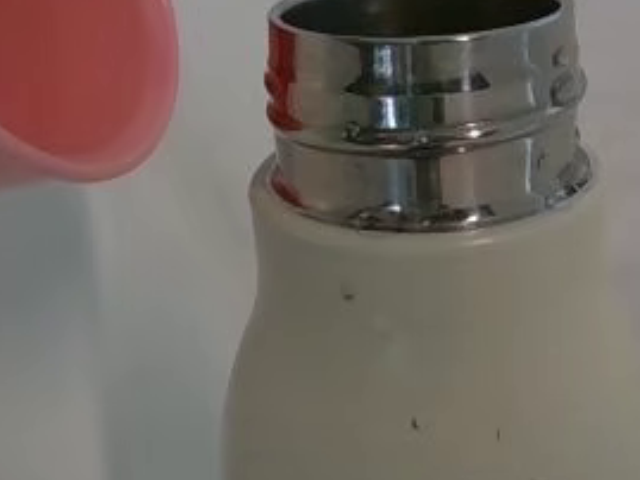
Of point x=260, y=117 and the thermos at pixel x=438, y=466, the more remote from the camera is point x=260, y=117.
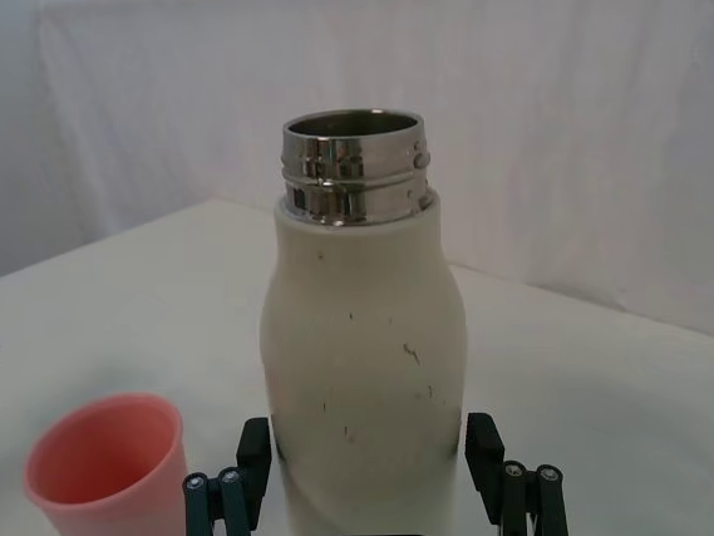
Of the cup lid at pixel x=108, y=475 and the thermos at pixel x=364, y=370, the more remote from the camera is the cup lid.
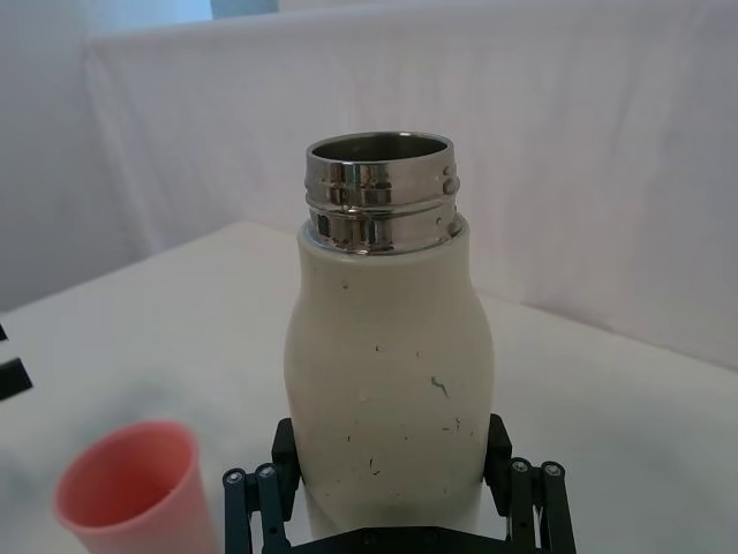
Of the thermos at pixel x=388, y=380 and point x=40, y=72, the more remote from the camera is point x=40, y=72.
